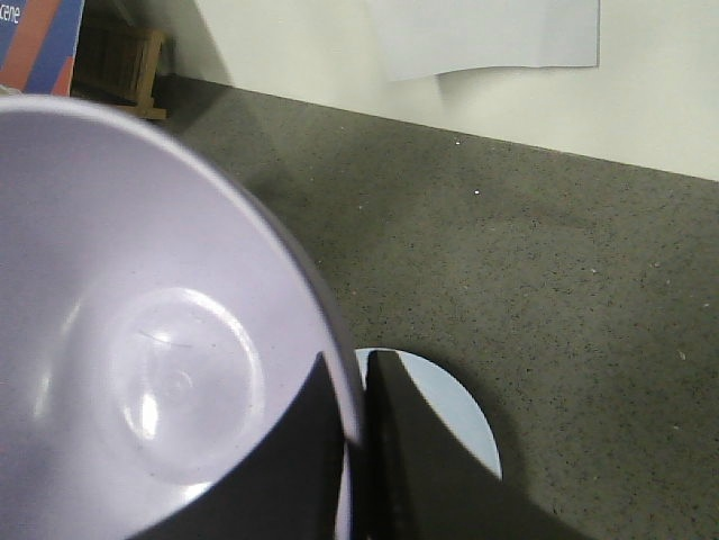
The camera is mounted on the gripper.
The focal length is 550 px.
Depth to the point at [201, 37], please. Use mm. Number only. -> 880
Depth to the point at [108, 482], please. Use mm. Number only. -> 154
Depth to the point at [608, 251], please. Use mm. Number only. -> 508
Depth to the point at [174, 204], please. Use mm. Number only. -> 130
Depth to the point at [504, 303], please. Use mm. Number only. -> 507
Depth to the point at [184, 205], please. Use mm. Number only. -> 129
